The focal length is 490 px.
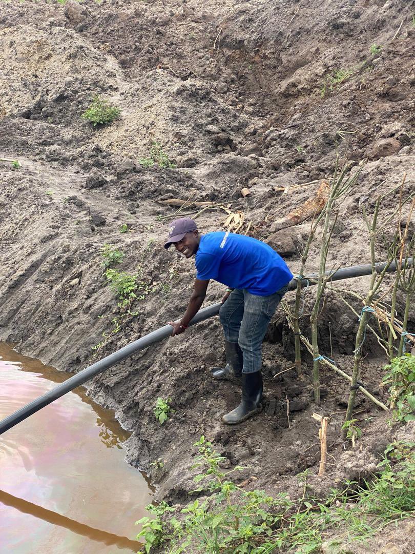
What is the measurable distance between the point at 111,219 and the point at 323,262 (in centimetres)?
458

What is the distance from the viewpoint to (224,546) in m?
2.57

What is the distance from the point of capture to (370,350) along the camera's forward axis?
13.8 feet

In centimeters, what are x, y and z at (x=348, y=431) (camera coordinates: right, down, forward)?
(95, 104, 327)

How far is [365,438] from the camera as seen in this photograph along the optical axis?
314 cm

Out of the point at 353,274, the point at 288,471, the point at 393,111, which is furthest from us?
the point at 393,111

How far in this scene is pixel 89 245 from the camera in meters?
6.64

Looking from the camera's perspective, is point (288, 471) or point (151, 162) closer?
point (288, 471)

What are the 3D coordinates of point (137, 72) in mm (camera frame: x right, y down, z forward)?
(-1749, -5081, 12062)

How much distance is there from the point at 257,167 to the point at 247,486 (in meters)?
5.70

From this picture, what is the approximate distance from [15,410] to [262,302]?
281 cm

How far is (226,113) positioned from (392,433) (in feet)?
29.6

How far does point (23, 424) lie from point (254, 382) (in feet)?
7.63

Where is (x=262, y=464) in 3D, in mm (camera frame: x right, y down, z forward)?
(395, 1341, 3480)

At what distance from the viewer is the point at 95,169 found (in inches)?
337

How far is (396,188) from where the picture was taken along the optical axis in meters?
3.13

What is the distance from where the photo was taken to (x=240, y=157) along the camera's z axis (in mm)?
8164

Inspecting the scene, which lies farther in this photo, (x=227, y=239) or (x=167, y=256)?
(x=167, y=256)

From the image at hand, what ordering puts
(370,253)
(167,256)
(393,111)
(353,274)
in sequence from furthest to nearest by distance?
(393,111), (167,256), (370,253), (353,274)

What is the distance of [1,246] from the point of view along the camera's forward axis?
7414 mm

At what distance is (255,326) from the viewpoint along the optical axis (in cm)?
372

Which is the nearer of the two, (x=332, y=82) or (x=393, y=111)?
(x=393, y=111)

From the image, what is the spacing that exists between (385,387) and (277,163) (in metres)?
4.84
